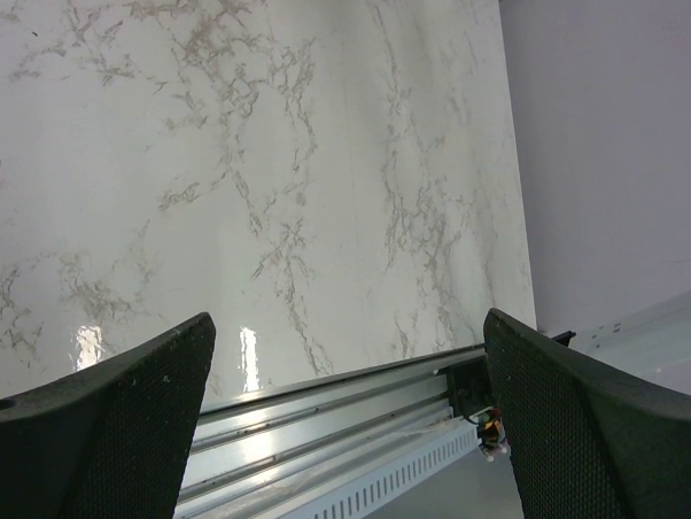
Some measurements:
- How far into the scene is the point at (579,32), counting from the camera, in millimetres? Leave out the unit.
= 856
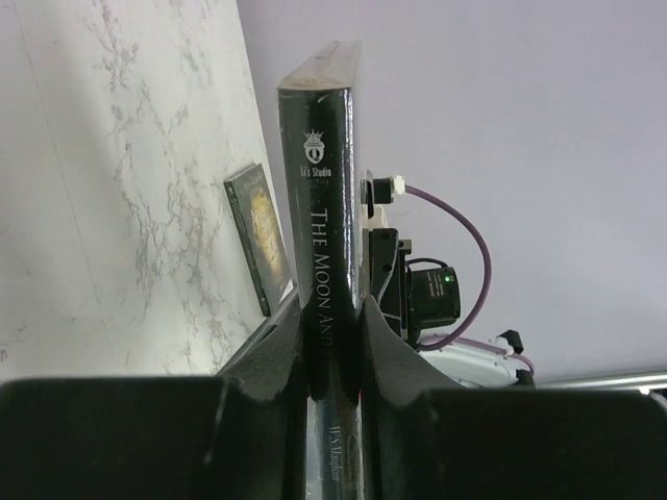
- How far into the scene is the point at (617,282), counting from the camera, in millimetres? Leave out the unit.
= 810
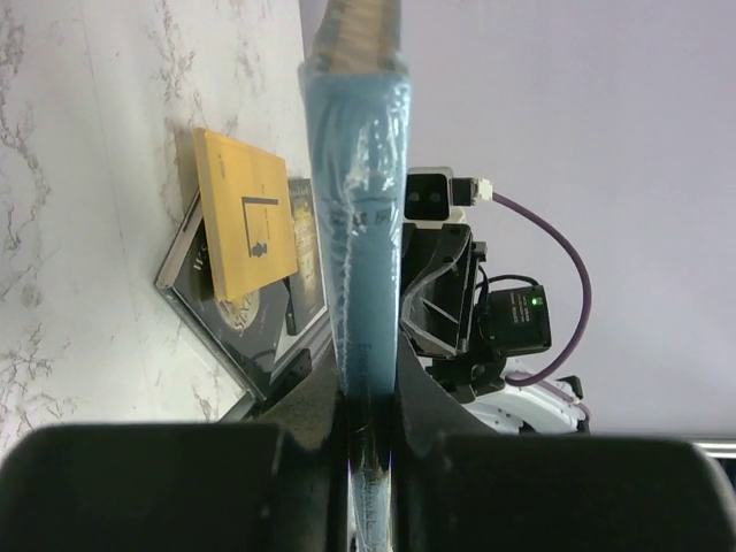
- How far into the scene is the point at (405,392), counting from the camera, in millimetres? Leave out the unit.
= 91
